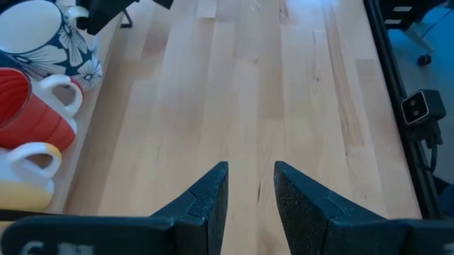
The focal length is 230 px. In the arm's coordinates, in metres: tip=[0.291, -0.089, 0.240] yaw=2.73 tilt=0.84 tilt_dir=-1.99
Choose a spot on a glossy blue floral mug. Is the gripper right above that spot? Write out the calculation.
Glossy blue floral mug: at (43, 43)
Where the gripper would land: (236, 225)
Offset right in the picture ≈ -0.229 m
Offset up in the picture ≈ 0.182 m
Picture right, in the arm's axes = (cos(yaw), sin(yaw)) = (cos(2.73), sin(2.73)) = (-0.916, 0.400)
Picture up, in the arm's axes = (-sin(yaw), cos(yaw)) = (-0.400, -0.916)
Move = offset right × picture right + offset up × picture up = -0.229 × (-0.916, 0.400) + 0.182 × (-0.400, -0.916) = (0.137, -0.258) m
Target = tip + move = (0.291, -0.089) + (0.137, -0.258) = (0.428, -0.347) m
Length of the move = √(0.137² + (-0.258)²) = 0.292 m
Lined up (within 0.02 m)? 0.292 ≥ 0.02, so no
